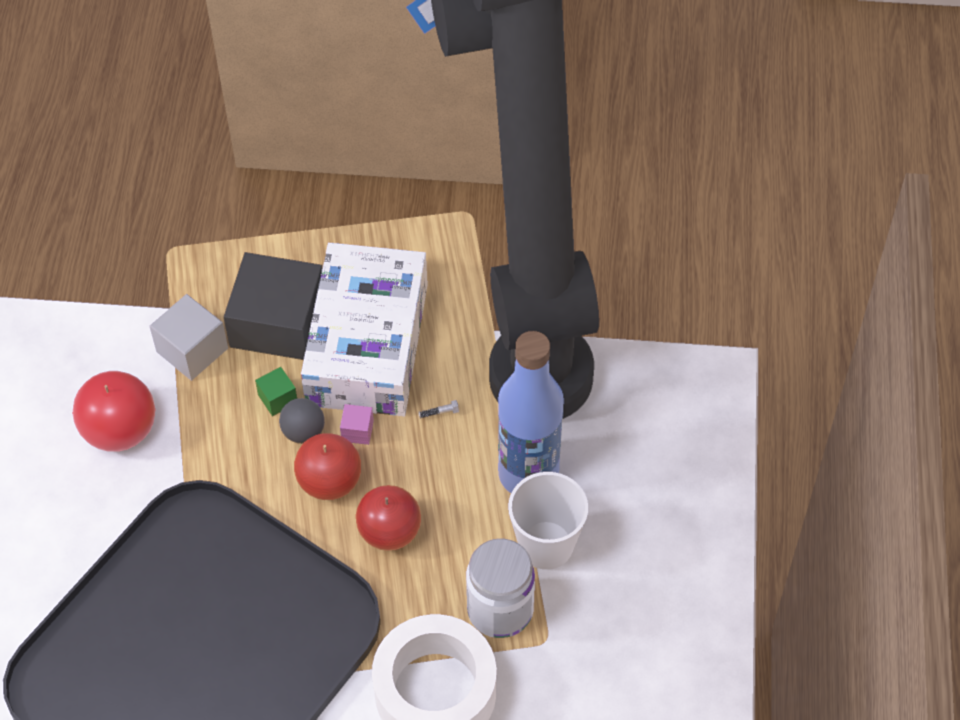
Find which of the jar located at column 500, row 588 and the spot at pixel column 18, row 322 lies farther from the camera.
the spot at pixel column 18, row 322
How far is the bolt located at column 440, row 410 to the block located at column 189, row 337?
approx. 0.26 m
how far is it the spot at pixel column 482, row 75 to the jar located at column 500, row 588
approx. 1.19 m
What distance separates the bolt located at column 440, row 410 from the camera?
approx. 1.95 m
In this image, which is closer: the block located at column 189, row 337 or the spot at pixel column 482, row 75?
the block located at column 189, row 337
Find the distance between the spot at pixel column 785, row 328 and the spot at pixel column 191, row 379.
approx. 1.14 m
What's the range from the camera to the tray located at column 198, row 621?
approx. 1.83 m
